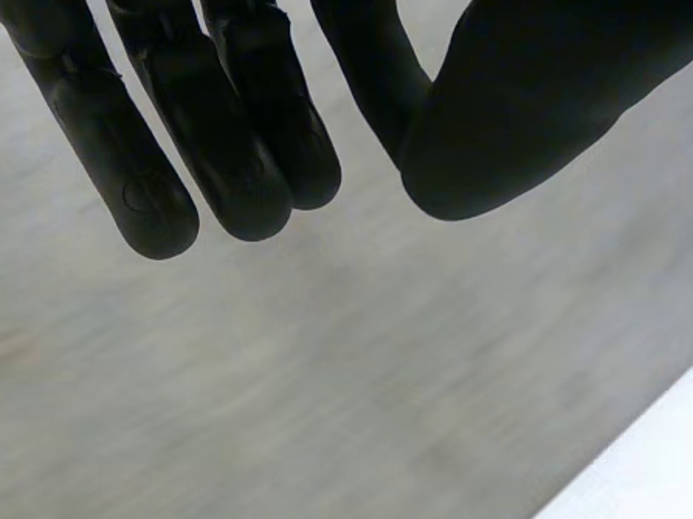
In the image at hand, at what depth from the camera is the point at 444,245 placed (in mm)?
665

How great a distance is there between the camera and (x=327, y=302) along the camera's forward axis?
1.991 feet

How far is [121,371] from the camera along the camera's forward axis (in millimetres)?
527

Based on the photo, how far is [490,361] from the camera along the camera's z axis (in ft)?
2.150

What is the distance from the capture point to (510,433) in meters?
0.646

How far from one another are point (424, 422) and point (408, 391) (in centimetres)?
3.4

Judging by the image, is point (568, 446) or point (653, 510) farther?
point (568, 446)

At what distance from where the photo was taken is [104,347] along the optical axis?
0.527 meters

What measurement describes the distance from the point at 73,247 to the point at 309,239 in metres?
0.221

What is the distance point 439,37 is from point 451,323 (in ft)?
1.114

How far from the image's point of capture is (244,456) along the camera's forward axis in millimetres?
549

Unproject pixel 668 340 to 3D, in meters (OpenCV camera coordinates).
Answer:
(0.387, 0.097, 0.745)

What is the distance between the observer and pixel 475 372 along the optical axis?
64.7 centimetres

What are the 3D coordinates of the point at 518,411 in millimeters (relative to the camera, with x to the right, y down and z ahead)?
(182, 161, 654)

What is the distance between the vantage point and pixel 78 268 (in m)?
0.532

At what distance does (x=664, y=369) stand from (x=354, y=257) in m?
0.405

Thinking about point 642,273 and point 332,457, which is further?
point 642,273

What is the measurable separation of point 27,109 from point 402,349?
42.7 cm

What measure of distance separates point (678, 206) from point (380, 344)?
460 mm

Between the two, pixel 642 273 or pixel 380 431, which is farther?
pixel 642 273

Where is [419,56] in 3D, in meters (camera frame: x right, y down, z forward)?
(0.084, -0.237, 0.707)
